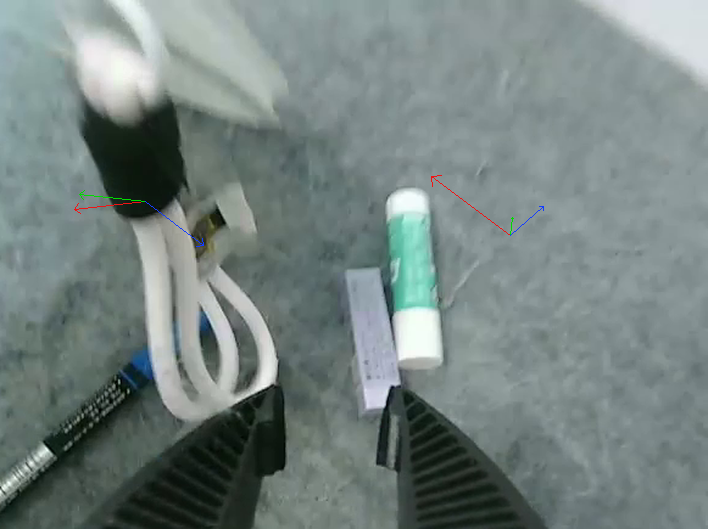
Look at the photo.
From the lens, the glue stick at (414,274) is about 22.7 cm away.
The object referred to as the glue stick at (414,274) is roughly 8.0 cm long.
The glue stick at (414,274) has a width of 2.0 cm.
